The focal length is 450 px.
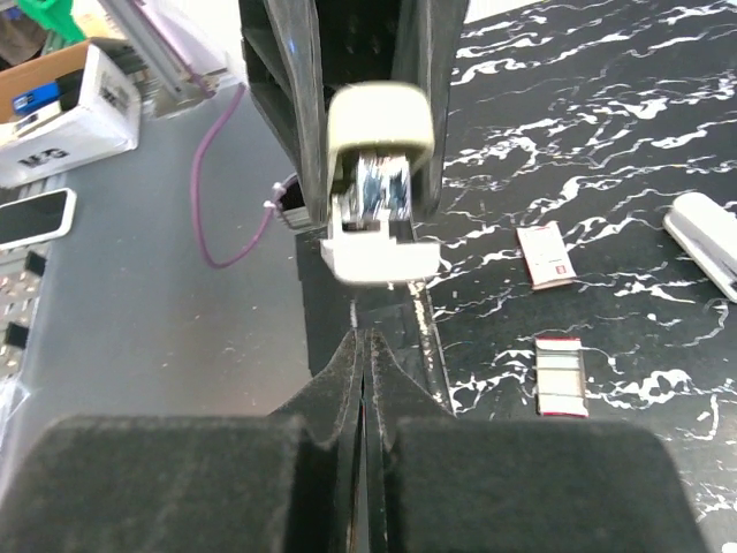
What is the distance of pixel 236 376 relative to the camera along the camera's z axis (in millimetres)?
487

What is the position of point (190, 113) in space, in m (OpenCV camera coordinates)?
(-0.281, -0.263, 0.705)

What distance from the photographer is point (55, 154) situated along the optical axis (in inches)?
26.34

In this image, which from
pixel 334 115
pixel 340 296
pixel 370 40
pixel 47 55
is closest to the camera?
pixel 334 115

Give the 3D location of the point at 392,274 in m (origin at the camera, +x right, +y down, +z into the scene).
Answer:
(0.006, -0.002, 0.122)

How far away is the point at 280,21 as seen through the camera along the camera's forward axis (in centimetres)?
12.9

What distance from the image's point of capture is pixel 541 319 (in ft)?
1.43

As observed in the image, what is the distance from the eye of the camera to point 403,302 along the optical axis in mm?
482

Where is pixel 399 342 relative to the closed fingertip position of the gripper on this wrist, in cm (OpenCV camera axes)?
(3.2, 4.3, 31.4)

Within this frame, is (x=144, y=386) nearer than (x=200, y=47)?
Yes

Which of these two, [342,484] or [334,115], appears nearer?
[342,484]

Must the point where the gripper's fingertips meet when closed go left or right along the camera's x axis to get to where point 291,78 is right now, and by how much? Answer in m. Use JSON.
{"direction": "left", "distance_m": 0.021}

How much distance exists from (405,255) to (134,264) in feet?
1.88

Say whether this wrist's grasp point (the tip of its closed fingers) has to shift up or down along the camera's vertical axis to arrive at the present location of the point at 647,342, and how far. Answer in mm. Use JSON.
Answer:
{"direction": "down", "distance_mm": 36}

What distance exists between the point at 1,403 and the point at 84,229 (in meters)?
0.25

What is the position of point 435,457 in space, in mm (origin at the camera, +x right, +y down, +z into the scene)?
(5, 12, 32)

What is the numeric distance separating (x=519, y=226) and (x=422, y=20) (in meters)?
0.38

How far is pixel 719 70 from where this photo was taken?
1.669ft

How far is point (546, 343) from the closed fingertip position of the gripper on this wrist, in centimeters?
31.3

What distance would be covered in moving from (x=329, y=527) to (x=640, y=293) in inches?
17.74

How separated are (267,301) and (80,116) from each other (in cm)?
38.6

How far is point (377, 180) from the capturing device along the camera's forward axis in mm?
122

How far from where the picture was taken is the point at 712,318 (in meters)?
0.40

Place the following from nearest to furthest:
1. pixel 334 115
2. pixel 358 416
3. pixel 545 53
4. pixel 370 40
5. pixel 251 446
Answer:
pixel 251 446, pixel 358 416, pixel 334 115, pixel 370 40, pixel 545 53

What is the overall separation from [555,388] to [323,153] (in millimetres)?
348

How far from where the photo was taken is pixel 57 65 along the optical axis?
67.3 centimetres

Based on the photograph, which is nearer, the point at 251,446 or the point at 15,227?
the point at 251,446
